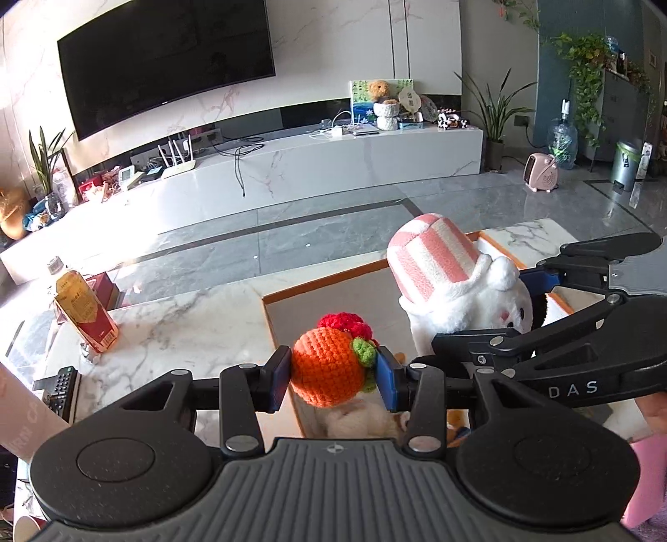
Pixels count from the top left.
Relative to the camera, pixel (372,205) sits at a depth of 1.50 metres.
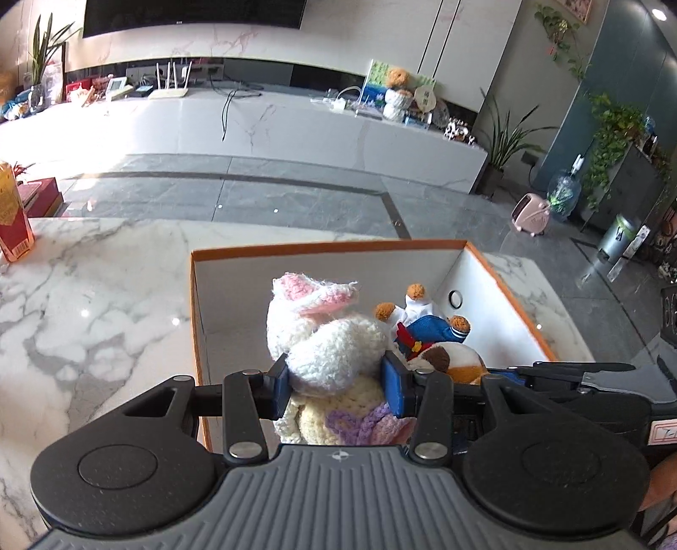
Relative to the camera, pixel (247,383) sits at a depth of 0.09 metres.
